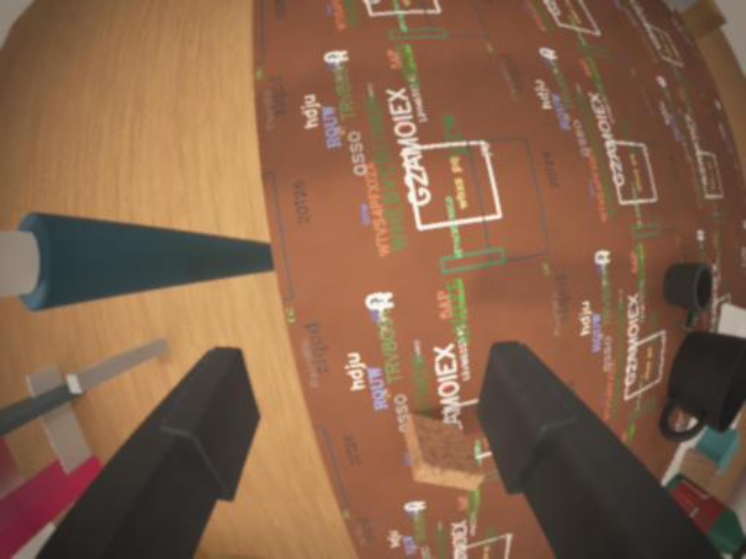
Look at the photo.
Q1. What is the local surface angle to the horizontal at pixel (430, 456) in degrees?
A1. 90°.

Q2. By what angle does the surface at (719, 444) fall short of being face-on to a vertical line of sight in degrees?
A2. 89°.

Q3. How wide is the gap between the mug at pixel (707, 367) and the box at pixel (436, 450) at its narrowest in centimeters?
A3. 19cm.

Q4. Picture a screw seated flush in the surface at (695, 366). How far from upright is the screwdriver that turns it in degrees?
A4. 86°.

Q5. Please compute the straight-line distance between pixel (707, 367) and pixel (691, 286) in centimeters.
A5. 8cm.

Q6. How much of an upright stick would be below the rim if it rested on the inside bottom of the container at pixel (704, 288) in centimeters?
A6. 3cm.

